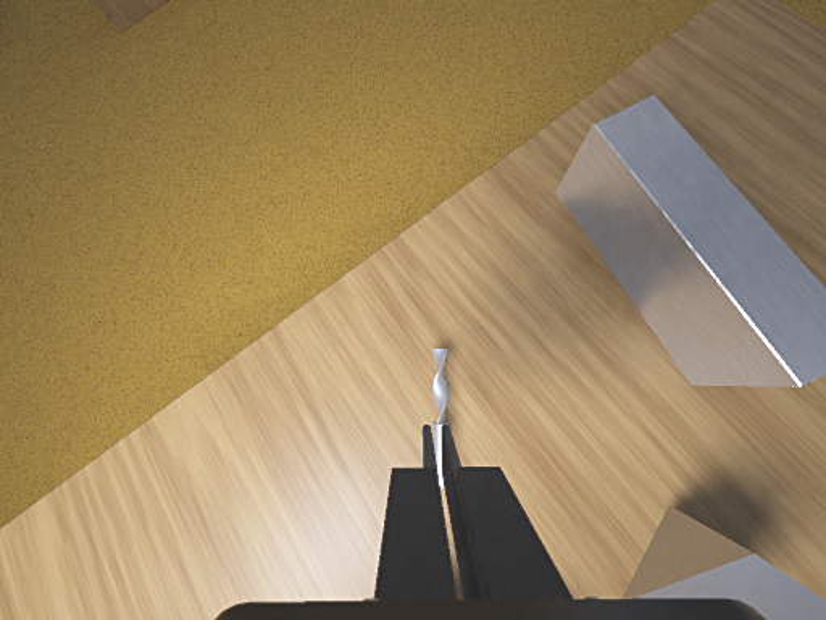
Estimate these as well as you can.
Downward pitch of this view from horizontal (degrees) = 76
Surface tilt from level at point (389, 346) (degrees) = 0
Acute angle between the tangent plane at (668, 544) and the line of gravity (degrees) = 0
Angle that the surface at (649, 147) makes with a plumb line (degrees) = 90
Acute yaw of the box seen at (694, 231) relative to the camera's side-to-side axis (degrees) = 65
